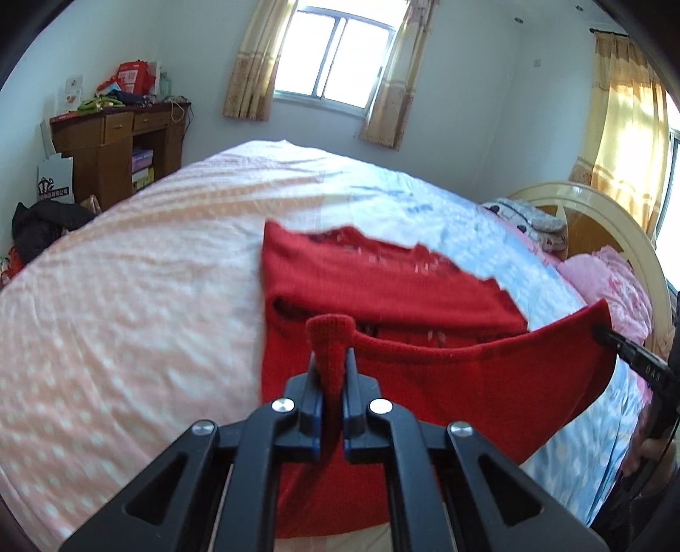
Q: Say the depth of the bed at (127, 297). Round it.
A: Approximately 18 cm.
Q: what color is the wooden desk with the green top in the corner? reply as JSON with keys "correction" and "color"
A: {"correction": "the desk's top isn't green, it's brown like the rest", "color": "brown"}
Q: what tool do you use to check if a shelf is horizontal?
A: A spirit level
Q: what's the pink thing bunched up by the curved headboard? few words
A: Pink bedding or a pillow
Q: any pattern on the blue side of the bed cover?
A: Yes, it has a mottled pattern of white and light blue patches.
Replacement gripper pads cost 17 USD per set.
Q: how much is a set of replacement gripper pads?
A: A set of replacement gripper pads costs 17 USD.
